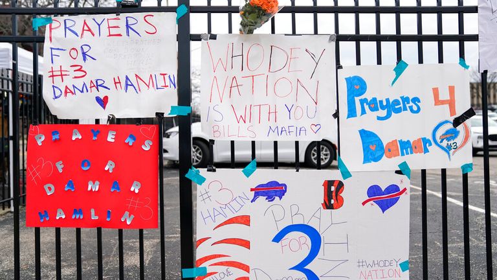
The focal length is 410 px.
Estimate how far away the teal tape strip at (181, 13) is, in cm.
262.9
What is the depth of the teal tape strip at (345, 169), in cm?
265.2
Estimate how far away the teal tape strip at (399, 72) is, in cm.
265.4
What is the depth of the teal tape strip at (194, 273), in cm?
268.9
